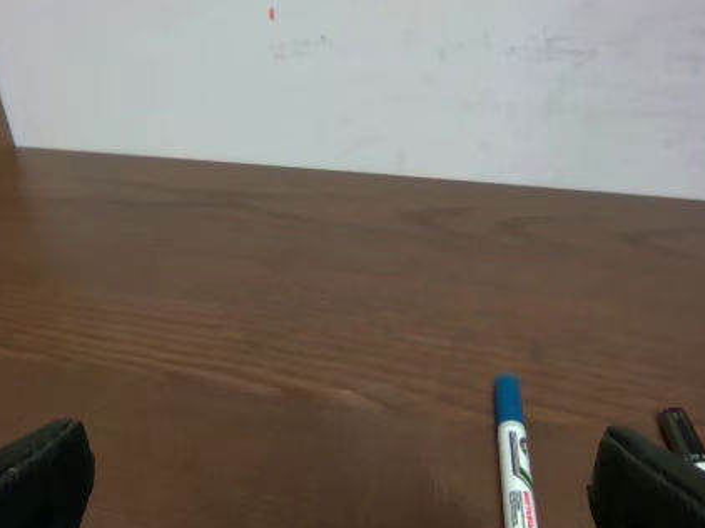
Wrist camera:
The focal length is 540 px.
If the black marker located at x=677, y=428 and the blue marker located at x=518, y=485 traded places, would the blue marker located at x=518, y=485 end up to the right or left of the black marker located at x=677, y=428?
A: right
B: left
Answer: A
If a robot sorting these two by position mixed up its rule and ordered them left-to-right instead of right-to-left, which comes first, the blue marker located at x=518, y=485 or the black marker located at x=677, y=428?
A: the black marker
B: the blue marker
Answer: B
